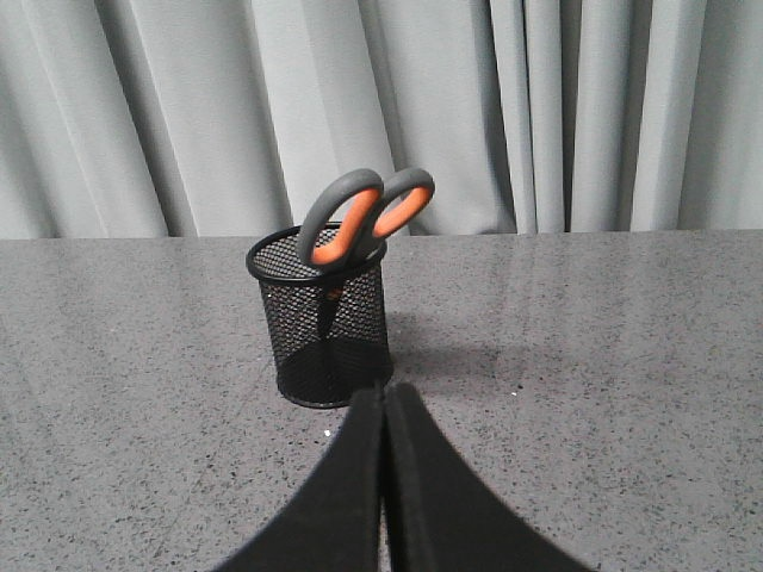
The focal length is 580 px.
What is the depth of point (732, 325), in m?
0.416
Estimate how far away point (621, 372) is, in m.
0.381
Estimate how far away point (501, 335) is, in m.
0.433
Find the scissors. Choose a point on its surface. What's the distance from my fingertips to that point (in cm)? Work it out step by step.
Where the fingertips would meet: pixel (389, 432), depth: about 11.7 cm
Scissors: pixel (366, 225), depth: about 31.0 cm
Ahead = object depth - fingertip depth = 31.0 - 11.7 = 19.3 cm
Right of the fingertips: about -1.1 cm
Down from the fingertips: about -5.7 cm
Straight-line distance = sqrt(ahead^2 + right^2 + down^2) = sqrt(19.3^2 + (-1.1)^2 + (-5.7)^2) = 20.2 cm
